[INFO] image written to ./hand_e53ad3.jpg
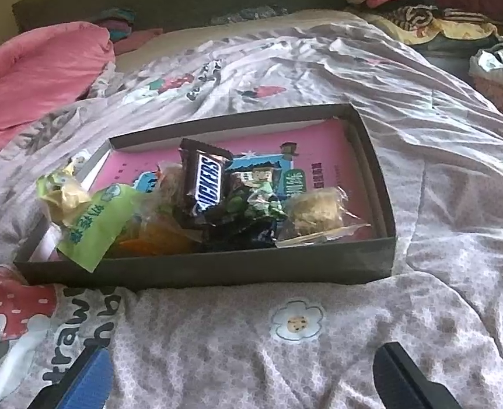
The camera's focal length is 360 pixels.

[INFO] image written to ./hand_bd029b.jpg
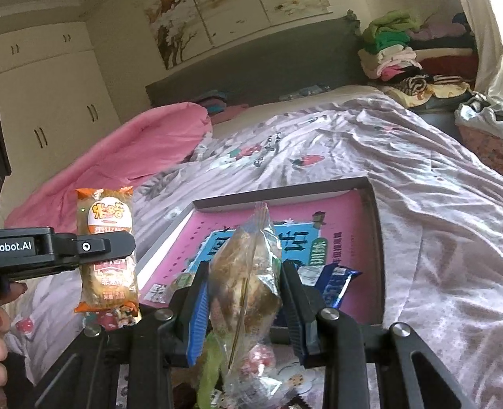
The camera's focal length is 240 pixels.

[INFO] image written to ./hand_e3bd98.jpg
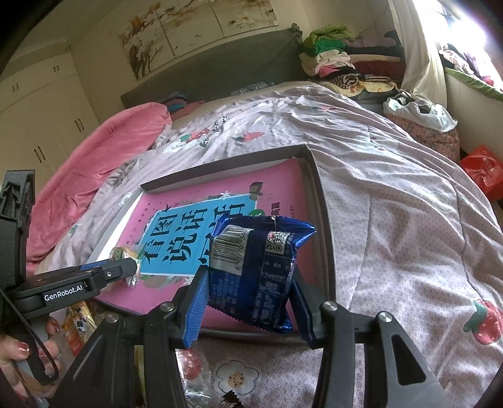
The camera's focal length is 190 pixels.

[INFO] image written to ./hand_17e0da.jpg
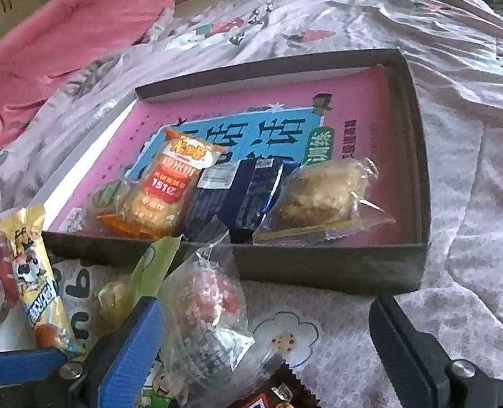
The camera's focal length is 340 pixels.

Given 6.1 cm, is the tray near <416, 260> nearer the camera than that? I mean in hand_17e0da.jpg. No.
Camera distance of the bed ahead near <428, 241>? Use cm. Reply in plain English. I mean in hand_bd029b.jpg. Looking through the camera, the bed ahead near <428, 241> is about 20.3 cm away.
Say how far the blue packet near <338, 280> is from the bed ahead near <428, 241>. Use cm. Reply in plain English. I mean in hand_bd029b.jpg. The bed ahead near <428, 241> lies at a distance from the blue packet near <338, 280> of about 11.7 cm.
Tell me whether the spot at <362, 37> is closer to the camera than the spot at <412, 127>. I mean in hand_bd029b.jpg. No.
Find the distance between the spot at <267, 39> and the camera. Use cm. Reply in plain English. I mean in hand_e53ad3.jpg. The camera is separated from the spot at <267, 39> by 93.9 cm.
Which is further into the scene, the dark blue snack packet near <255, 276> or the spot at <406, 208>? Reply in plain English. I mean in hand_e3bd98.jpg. Between the dark blue snack packet near <255, 276> and the spot at <406, 208>, the greater distance from the camera belongs to the spot at <406, 208>.
